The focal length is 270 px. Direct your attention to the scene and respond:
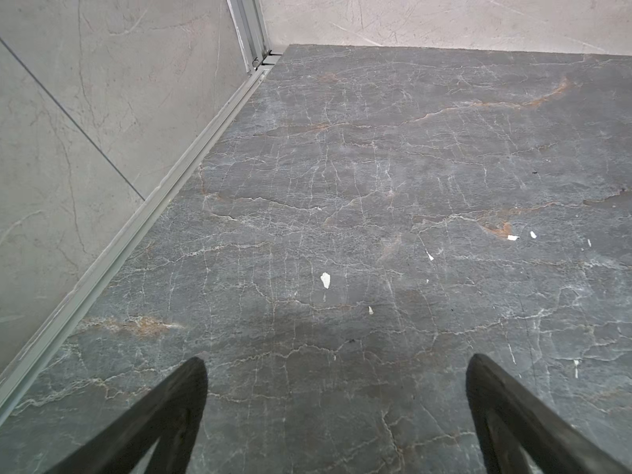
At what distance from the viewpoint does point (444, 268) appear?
16.6 cm

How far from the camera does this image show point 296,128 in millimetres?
270

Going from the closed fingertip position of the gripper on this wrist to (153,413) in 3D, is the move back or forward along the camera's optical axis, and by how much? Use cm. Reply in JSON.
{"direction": "back", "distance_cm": 1.9}

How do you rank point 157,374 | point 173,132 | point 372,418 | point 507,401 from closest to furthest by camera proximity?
point 507,401 < point 372,418 < point 157,374 < point 173,132

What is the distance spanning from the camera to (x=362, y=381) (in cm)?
14.0

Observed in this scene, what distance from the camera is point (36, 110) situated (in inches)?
8.17

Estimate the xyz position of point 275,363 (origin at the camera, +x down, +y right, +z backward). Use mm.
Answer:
(66, -22, -152)

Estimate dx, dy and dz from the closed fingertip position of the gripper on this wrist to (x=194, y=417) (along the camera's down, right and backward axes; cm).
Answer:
(0.9, -4.8, -0.1)

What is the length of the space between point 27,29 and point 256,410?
0.920 ft

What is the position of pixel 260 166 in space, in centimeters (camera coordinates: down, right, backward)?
(-6.0, -5.0, -24.6)

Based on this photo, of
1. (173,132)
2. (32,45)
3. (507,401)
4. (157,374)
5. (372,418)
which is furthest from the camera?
(173,132)

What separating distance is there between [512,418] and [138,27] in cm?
37.7

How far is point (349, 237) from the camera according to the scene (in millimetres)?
189

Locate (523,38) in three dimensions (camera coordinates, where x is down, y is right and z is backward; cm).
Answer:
(-23.0, 25.7, -30.1)

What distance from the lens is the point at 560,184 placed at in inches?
7.42

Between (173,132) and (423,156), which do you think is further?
(173,132)

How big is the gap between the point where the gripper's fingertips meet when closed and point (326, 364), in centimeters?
5.4

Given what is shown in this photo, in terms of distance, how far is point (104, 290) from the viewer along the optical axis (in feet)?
0.649

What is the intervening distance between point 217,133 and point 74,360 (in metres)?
0.212

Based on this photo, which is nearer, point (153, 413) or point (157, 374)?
point (153, 413)

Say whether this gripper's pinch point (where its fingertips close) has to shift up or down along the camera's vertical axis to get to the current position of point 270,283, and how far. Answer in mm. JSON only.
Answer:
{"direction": "up", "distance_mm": 20}

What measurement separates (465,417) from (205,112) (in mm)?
390

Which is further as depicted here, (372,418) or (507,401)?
(372,418)

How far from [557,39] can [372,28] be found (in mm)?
226

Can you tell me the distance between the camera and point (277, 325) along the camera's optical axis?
0.163 m

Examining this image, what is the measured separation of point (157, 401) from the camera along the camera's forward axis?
0.079 meters

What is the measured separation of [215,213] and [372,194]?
0.419 feet
